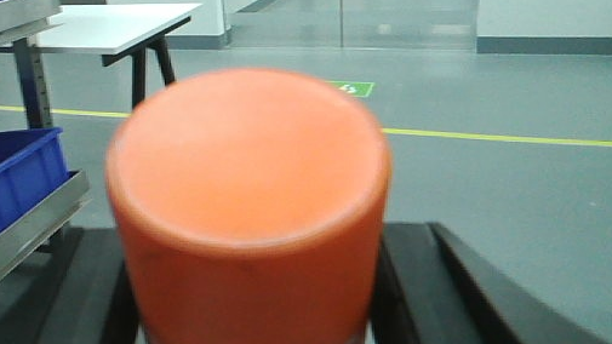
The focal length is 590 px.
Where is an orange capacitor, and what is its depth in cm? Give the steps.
Position in the image: (249, 183)
Opposite edges: (121, 239), (381, 239)
Size in pixels = 381 - 121 = 260 px
Physical size ≈ 3.6 cm
Depth = focal length · physical size / size in pixels = 590 · 3.6 / 260 = 8.2 cm
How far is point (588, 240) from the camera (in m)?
2.017
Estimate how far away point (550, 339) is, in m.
0.072
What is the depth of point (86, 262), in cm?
9.9
